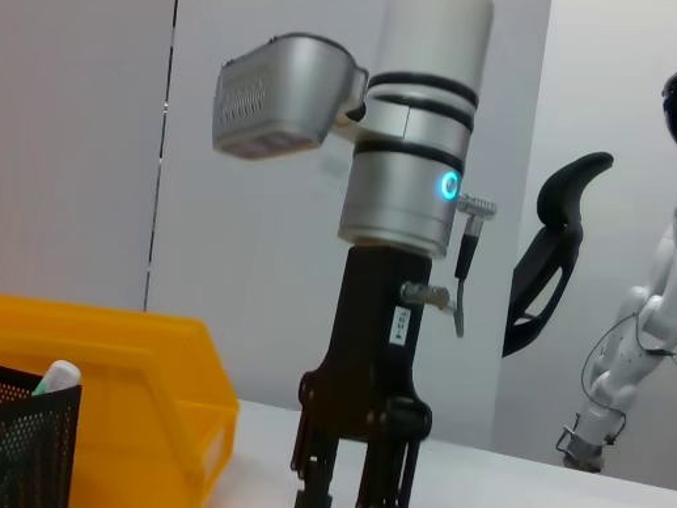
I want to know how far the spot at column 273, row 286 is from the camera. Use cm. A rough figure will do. 90 centimetres
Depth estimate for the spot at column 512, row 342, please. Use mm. 2241 millimetres
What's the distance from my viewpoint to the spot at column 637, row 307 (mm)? 2100 millimetres
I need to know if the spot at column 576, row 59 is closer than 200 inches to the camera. Yes
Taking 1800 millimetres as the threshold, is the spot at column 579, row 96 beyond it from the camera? Yes
